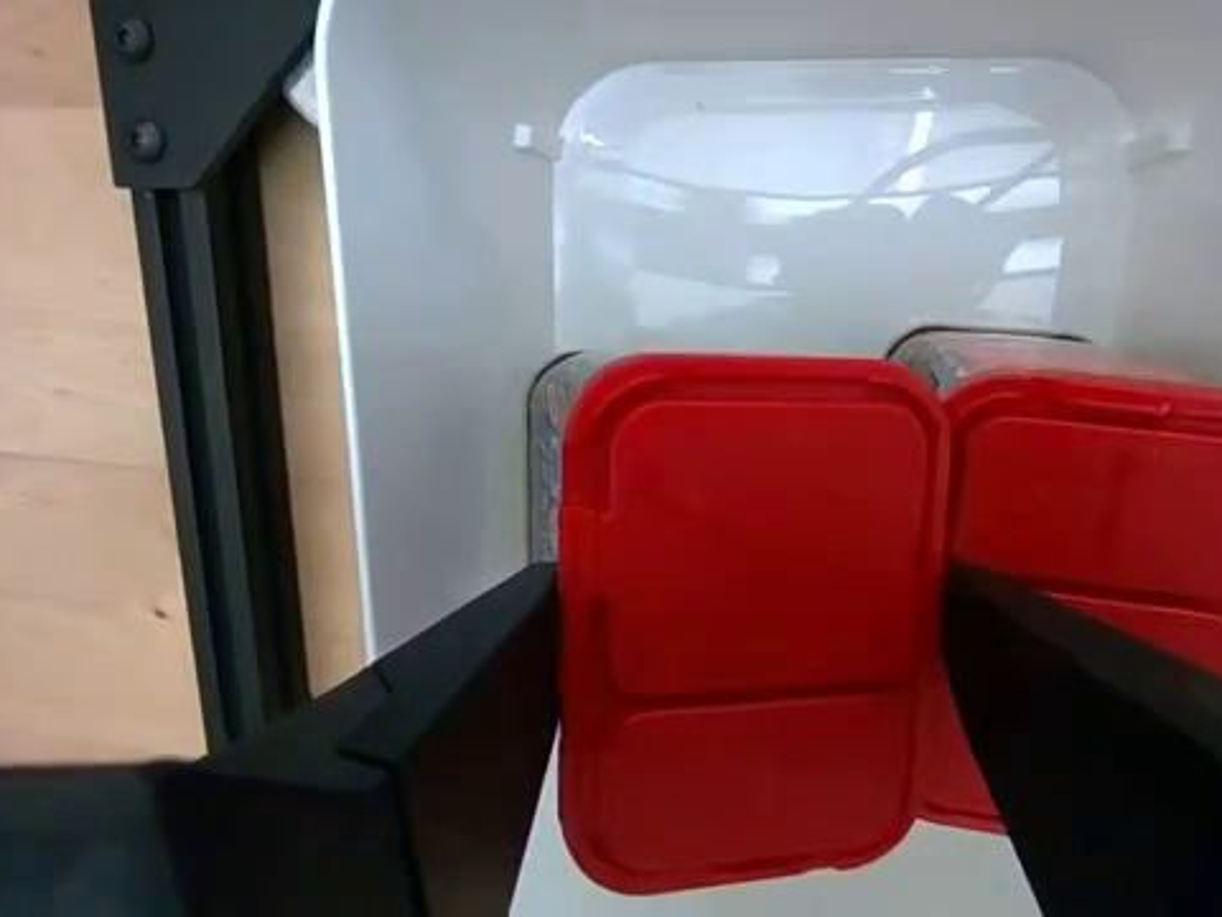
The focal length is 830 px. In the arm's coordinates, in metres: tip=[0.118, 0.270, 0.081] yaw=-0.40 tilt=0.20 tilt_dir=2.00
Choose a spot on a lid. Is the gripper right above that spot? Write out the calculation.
Lid: at (752, 462)
Where the gripper would land: (747, 610)
Gap right in the picture ≈ 0.001 m
Gap up in the picture ≈ 0.022 m
Picture right, in the arm's axes = (cos(yaw), sin(yaw)) = (cos(-0.40), sin(-0.40)) = (0.921, -0.389)
Picture up, in the arm's axes = (-sin(yaw), cos(yaw)) = (0.389, 0.921)
Move = gap right · picture right + gap up · picture up = 0.001 · (0.921, -0.389) + 0.022 · (0.389, 0.921) = (0.009, 0.020) m
New position = tip + move = (0.118, 0.270) + (0.009, 0.020) = (0.127, 0.290) m
Distance to move = √(0.009² + 0.020²) = 0.022 m
Lined up (within 0.02 m)? 0.022 ≥ 0.02, so no
